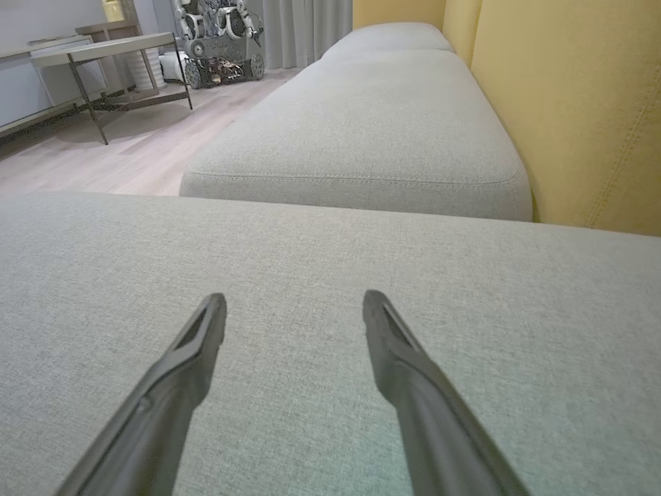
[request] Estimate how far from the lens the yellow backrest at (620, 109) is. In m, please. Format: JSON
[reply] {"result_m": 0.39}
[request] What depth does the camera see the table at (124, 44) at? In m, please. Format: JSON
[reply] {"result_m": 1.74}
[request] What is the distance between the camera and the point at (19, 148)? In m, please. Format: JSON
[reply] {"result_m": 1.93}
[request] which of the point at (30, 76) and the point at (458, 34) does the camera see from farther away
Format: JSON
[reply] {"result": "point at (30, 76)"}
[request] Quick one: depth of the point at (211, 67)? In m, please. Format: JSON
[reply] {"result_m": 2.96}
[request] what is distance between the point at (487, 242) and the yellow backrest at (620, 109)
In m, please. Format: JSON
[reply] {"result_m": 0.25}
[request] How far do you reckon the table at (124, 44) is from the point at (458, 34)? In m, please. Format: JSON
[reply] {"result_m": 1.65}
